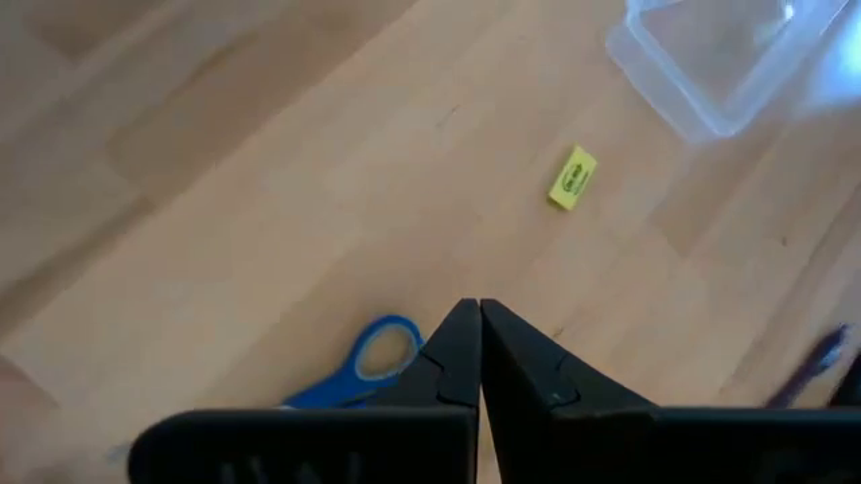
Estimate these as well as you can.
how far up or down should you move the gripper, in its own frame, to line up on the blue-handled scissors in centimetres? Just the number. Positive means up.
=> -11.2
If you want to line up with the tiny yellow block, is it a left or a right move?
=> right
Identify whether the blue-handled scissors is left or right of the gripper in the image.
=> left
Along the approach direction, how far is the blue-handled scissors past the fingertips in centimetres? Just the number.
=> 11.4
